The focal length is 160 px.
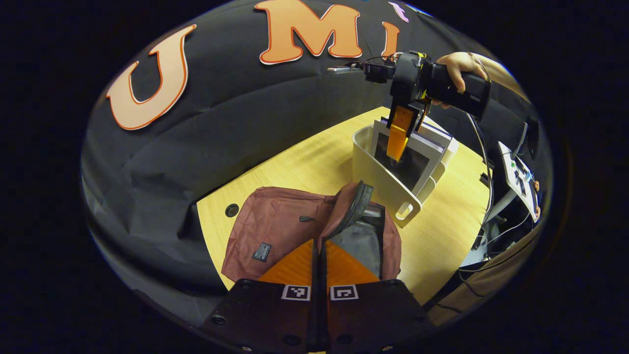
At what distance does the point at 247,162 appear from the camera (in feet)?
1.813

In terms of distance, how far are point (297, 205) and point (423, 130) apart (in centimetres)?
36.7

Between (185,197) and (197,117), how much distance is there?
36.2 cm

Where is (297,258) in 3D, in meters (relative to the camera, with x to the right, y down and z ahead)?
(-0.012, 0.069, 0.107)

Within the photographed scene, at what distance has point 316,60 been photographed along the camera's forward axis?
34.9cm

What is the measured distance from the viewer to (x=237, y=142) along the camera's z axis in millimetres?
447

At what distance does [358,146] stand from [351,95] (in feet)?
1.324

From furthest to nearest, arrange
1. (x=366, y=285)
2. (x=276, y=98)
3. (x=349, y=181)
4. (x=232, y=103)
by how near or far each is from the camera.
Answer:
1. (x=349, y=181)
2. (x=276, y=98)
3. (x=232, y=103)
4. (x=366, y=285)

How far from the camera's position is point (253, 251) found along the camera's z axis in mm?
296

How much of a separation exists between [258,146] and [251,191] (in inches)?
7.26

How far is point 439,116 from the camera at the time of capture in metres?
0.885

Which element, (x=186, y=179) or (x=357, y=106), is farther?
(x=357, y=106)

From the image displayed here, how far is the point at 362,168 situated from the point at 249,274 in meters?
0.396

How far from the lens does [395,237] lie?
0.311 metres

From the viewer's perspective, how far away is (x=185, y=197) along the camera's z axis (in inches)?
18.01

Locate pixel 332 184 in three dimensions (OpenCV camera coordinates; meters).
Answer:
(0.064, 0.018, 0.518)

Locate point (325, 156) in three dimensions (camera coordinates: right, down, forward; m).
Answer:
(0.045, -0.103, 0.605)

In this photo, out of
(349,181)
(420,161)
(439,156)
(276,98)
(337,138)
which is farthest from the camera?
(337,138)

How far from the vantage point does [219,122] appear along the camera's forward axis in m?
0.355

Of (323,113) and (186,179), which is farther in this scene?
(323,113)

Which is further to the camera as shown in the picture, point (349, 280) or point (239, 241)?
point (239, 241)

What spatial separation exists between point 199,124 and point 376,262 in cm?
58.9

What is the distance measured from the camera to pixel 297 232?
1.094 feet
